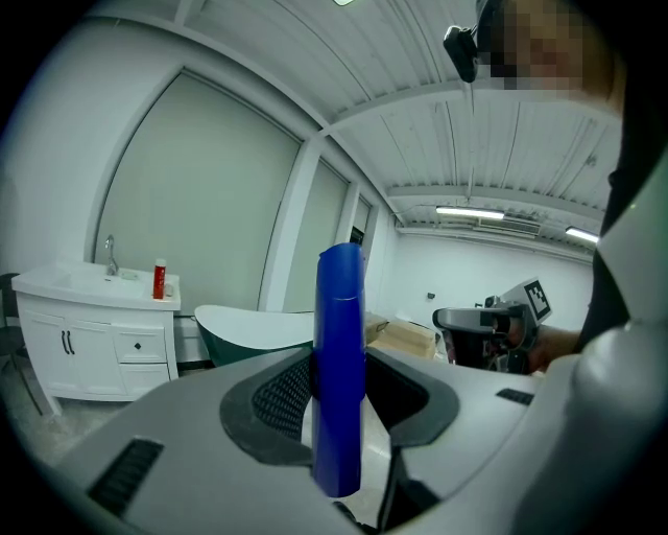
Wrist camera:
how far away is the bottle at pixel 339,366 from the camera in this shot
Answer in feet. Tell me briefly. Close to 0.3 feet.
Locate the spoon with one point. I'd need a view that shows the spoon, and this one doesn't.
